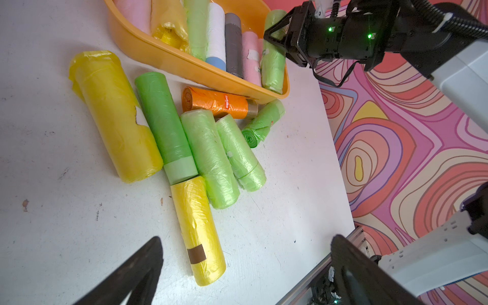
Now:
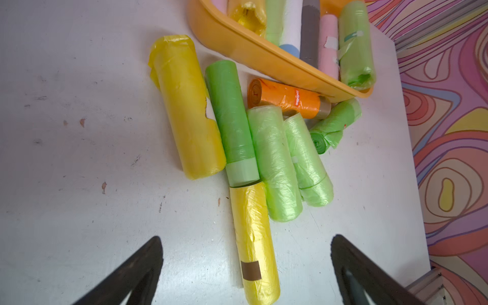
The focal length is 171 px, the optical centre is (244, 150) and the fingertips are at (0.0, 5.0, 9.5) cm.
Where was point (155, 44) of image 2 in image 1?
[75, 59]
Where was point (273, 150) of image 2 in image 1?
[207, 147]
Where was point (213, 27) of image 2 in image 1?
[137, 43]
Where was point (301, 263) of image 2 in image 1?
[247, 243]
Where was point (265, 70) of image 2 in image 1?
[196, 79]
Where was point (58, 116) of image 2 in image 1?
out of view
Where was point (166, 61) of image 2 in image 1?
[88, 74]
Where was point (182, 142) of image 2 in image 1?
[114, 148]
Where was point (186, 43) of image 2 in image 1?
[108, 58]
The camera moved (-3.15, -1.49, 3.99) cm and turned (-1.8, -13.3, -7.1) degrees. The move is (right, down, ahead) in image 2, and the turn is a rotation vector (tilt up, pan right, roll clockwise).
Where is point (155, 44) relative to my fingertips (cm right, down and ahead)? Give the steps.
Same point in image 1: (75, 59)
Lens distortion: small
Without the rotation = (75, 59) rotated by (1.8, 13.3, 7.1) degrees = (148, 52)
Disparity in y = 52 - 44 = 8 px, too small to triangulate
Estimated depth ≈ 17.5 cm
Right of the camera ≈ -9.1 cm
Down from the camera ≈ -10.1 cm
From the fingertips = (right, down, depth) - fingertips = (-9.1, -10.1, 17.5) - (0.0, 5.0, 9.5) = (-9.1, -15.1, 8.0) cm
Between the fingers? no
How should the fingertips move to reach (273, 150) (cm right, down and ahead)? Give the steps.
Same point in image 1: (207, 147)
Lens distortion: small
Without the rotation = (207, 147) rotated by (1.8, 13.3, 7.1) degrees = (248, 140)
Disparity in x = 248 - 273 = -25 px
Pixels from centre = 248 - 244 = 4 px
Depth = (focal length × move right - pixels from centre × move ahead) / disparity = (171 × (-3.15) - 4 × 3.99) / (-25) = (-538.65 - 15.96) / (-25) = -554.61 / (-25) = 22.2 cm
Right of the camera = (x - centre x) × depth / focal length = (273 - 244) × 22.2 / 171 = 3.8 cm
Down from the camera = (y - centre y) × depth / focal length = (150 - 150) × 22.2 / 171 = 0.0 cm
From the fingertips = (right, down, depth) - fingertips = (3.8, 0.0, 22.2) - (0.0, 5.0, 9.5) = (3.8, -5.0, 12.7) cm
Between the fingers? no
